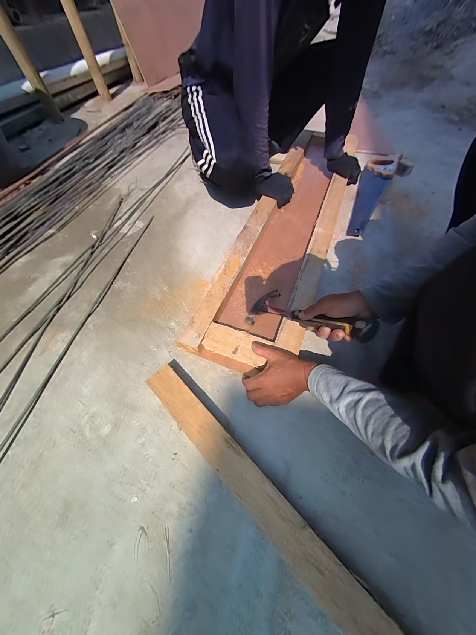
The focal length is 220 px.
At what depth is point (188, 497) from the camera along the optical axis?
38.7 centimetres

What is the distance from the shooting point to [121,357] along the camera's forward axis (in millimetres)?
524

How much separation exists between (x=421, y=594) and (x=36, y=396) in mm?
757

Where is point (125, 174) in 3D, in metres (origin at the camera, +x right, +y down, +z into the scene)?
(-0.527, -0.672, 1.037)

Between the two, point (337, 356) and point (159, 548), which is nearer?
point (159, 548)

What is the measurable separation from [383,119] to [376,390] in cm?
176.7

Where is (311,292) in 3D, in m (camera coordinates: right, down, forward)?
(0.182, -0.061, 0.543)

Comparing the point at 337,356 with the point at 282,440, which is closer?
the point at 282,440

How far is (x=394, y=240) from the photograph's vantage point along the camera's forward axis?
70.1 cm

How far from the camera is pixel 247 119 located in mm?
615

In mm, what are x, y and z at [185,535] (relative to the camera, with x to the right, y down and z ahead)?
(-85, 356, 361)

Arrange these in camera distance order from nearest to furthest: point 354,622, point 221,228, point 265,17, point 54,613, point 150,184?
point 354,622, point 54,613, point 265,17, point 221,228, point 150,184

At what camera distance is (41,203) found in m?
0.902

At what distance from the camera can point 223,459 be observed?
38.0cm

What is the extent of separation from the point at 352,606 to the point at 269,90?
1035 millimetres

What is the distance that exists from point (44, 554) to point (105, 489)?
4.27 inches

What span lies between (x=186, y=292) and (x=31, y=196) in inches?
34.36

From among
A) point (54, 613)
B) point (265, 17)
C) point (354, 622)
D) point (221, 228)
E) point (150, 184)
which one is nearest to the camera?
point (354, 622)

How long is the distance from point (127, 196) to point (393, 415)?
1140 mm

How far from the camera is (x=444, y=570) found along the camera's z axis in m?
0.342

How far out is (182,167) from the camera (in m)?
1.052

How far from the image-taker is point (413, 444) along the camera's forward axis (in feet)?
0.788
